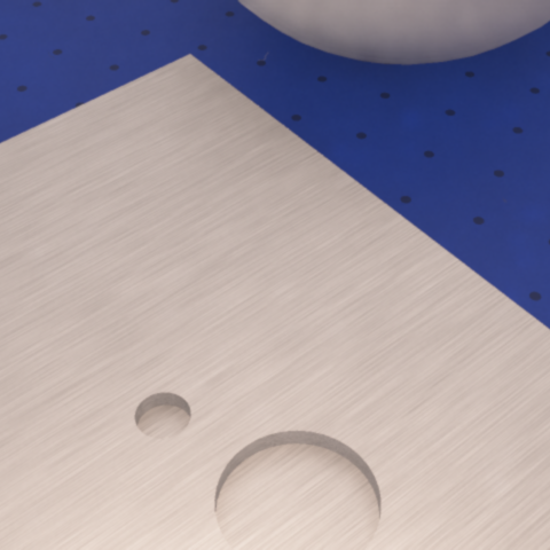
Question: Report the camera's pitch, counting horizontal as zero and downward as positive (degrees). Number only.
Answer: 47

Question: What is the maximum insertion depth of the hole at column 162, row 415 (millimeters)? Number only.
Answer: 5

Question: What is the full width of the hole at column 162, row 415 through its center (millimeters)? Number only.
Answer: 13

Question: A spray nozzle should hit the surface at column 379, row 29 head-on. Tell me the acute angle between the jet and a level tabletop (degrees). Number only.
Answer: 27

